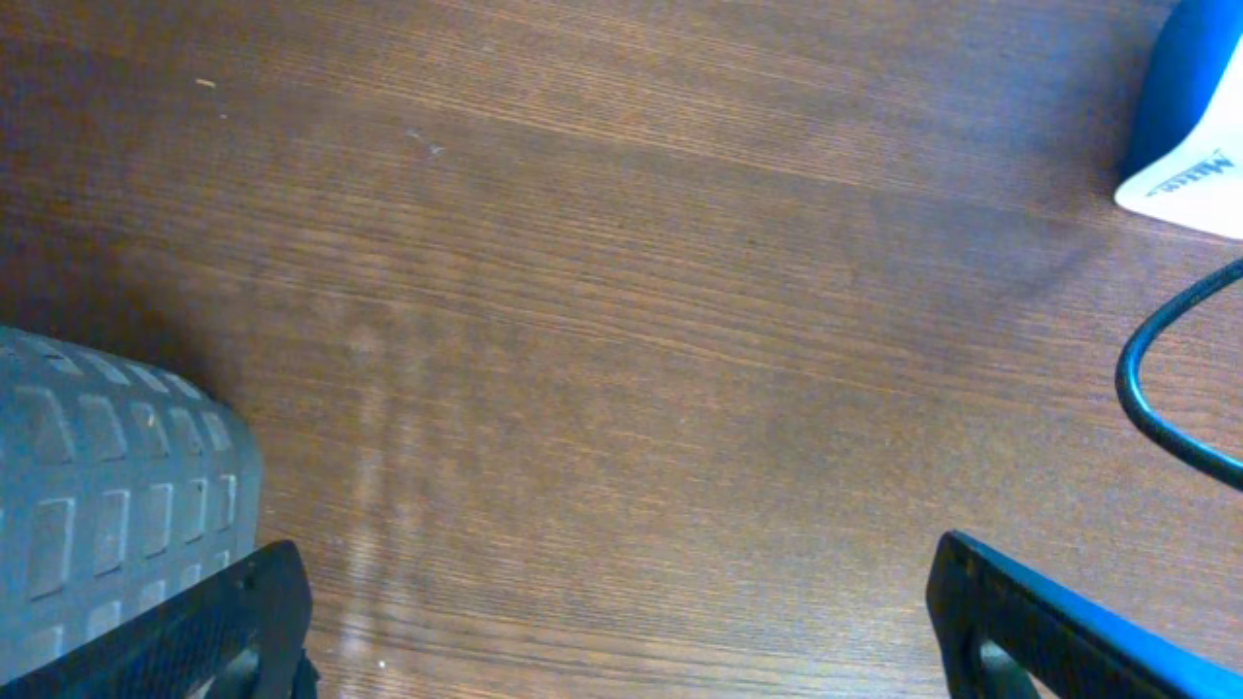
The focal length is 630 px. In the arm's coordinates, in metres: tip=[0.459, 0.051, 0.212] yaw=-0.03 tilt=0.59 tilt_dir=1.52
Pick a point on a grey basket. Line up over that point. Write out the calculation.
Grey basket: pixel (131, 466)
Where the gripper would land: (614, 480)
Offset right in the image ≈ -0.160 m
Offset up in the image ≈ 0.009 m
Image right, in the arm's axes = (cos(yaw), sin(yaw)) = (cos(-0.03), sin(-0.03)) = (1.000, -0.030)
Image up, in the arm's axes = (-sin(yaw), cos(yaw)) = (0.030, 1.000)
Move = offset right * image right + offset up * image up = -0.160 * (1.000, -0.030) + 0.009 * (0.030, 1.000) = (-0.160, 0.014) m
New position = tip + move = (0.459, 0.051) + (-0.160, 0.014) = (0.299, 0.065) m
Length of the move = sqrt((-0.160)^2 + 0.014^2) = 0.161 m
Already lined up (within 0.02 m)? 0.161 >= 0.02, so no
